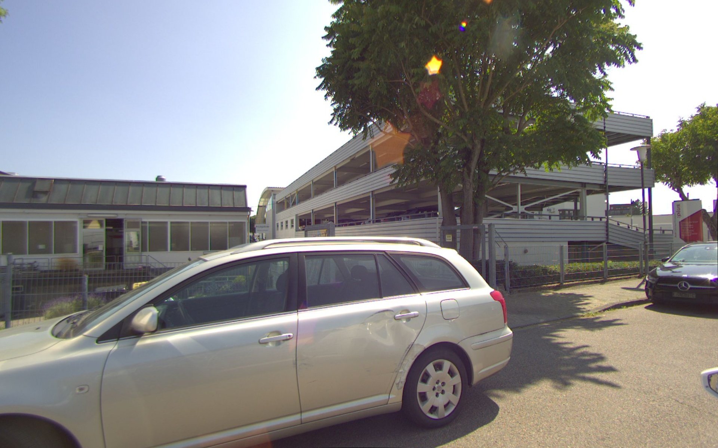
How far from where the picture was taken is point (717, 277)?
7496 millimetres

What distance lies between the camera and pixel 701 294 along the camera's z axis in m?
7.50

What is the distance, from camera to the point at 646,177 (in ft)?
74.0

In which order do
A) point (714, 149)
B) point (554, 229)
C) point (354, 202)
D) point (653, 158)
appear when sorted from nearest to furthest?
1. point (554, 229)
2. point (714, 149)
3. point (653, 158)
4. point (354, 202)

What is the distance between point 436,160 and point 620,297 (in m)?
5.82

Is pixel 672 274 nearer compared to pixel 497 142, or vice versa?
pixel 672 274

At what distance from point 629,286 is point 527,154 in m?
4.57

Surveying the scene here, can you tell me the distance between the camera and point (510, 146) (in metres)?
11.2

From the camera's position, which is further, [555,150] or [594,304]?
[555,150]

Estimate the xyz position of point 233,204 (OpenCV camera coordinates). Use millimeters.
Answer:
(-9270, -1511, 26507)

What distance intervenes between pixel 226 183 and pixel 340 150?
918cm

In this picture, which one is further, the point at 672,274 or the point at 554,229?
the point at 554,229

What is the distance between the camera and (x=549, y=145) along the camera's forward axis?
10.9 meters

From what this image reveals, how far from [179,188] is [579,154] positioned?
973 inches

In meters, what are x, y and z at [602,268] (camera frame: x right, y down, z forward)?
(8.44, 1.41, 12.91)

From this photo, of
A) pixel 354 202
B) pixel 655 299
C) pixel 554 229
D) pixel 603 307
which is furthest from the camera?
pixel 354 202

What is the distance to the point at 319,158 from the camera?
35374 mm

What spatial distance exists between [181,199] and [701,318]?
26.9 meters

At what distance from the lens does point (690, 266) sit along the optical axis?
7791mm

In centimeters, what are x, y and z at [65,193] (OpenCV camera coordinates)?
(-1872, -204, 2328)

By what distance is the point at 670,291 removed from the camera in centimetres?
783

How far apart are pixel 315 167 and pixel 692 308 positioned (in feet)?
107

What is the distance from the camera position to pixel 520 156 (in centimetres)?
1212
